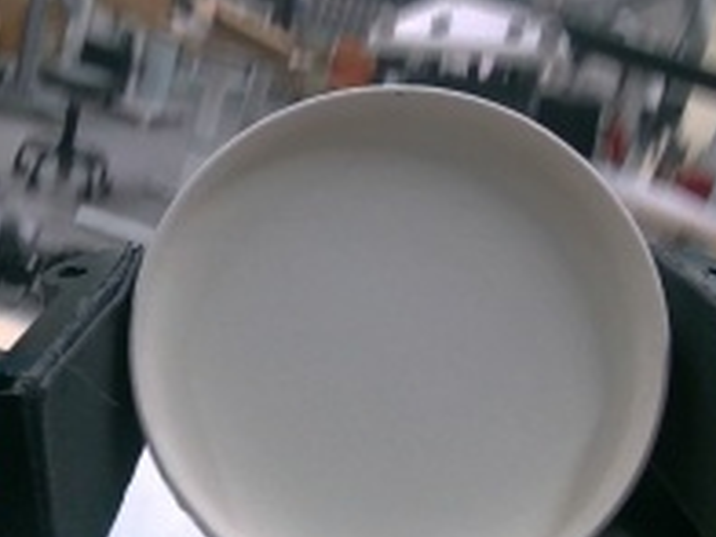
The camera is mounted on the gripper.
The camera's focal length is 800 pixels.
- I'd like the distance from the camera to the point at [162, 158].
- 373.5 centimeters
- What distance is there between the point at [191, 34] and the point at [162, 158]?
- 134.2 centimeters
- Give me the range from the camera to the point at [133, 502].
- 43.3 centimeters
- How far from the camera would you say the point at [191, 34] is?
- 247.4 centimeters
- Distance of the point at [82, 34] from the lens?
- 376.3 centimeters
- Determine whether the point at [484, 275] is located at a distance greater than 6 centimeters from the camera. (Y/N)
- Y
